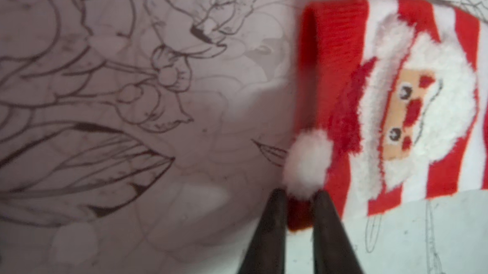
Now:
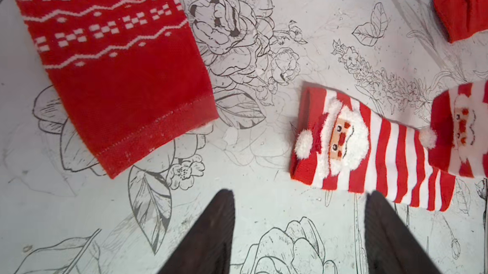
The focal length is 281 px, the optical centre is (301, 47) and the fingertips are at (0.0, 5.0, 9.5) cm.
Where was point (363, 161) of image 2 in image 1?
[460, 140]
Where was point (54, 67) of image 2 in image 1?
out of view
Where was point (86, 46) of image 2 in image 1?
out of view
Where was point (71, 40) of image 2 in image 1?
out of view
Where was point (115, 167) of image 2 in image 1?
out of view
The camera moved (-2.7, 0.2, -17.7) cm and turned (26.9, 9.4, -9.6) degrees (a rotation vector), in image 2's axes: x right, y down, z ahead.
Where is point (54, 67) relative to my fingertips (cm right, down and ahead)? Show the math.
Same point in image 1: out of view, so can't triangulate
Depth: about 15.6 cm
Right of the camera = (x - centre x) * depth / focal length = (54 - 301) * 15.6 / 281 = -13.7 cm
Down from the camera = (y - centre y) * depth / focal length = (67 - 47) * 15.6 / 281 = 1.1 cm
Offset = (right, down, depth) - fingertips = (-13.7, 1.1, 15.6) - (0.0, 5.0, 9.5) = (-13.7, -3.9, 6.1) cm
Between the fingers? no
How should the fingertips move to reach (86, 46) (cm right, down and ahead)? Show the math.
Same point in image 1: out of view, so can't triangulate
Depth: about 16.6 cm
Right of the camera = (x - centre x) * depth / focal length = (86 - 301) * 16.6 / 281 = -12.7 cm
Down from the camera = (y - centre y) * depth / focal length = (46 - 47) * 16.6 / 281 = -0.1 cm
Offset = (right, down, depth) - fingertips = (-12.7, -0.1, 16.6) - (0.0, 5.0, 9.5) = (-12.7, -5.1, 7.1) cm
Between the fingers? no
